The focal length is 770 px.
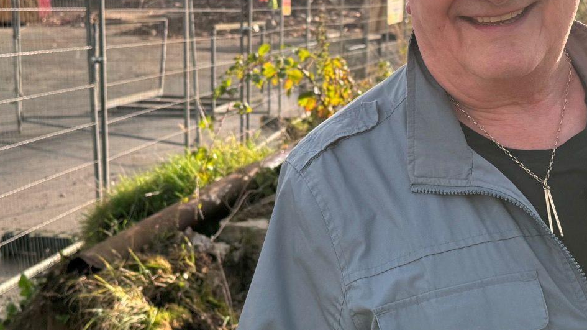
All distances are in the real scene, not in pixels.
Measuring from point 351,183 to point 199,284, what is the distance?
2.15m

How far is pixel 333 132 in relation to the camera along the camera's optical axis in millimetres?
1568

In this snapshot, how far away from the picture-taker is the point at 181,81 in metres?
9.33

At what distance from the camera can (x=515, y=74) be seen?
161cm

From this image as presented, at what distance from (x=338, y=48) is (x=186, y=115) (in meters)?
4.23

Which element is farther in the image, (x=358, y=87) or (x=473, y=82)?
(x=358, y=87)

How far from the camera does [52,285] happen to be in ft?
11.2

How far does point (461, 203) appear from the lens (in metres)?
1.46

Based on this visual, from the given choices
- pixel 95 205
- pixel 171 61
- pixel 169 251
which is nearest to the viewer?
pixel 169 251

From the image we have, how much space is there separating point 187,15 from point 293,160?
649 cm

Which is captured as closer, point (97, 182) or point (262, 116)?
point (97, 182)

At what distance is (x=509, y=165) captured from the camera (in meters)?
1.65

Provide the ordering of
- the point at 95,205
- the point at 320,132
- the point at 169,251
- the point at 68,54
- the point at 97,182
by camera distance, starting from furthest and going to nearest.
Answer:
the point at 68,54, the point at 97,182, the point at 95,205, the point at 169,251, the point at 320,132

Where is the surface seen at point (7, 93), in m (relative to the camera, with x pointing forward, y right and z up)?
(11.22, -4.18, 1.05)

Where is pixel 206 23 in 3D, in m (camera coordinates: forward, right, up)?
(9.61, -1.09, 1.78)

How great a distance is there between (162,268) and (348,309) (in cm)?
217

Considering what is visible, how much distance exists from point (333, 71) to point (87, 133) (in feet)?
16.1

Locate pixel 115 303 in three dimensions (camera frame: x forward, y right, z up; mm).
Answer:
(3131, -709, -550)

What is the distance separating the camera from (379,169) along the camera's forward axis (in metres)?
1.52

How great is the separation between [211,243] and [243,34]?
4929mm

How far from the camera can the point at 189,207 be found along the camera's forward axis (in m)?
4.24

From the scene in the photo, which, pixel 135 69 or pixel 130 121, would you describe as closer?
pixel 135 69

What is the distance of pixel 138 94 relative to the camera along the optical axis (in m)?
7.69
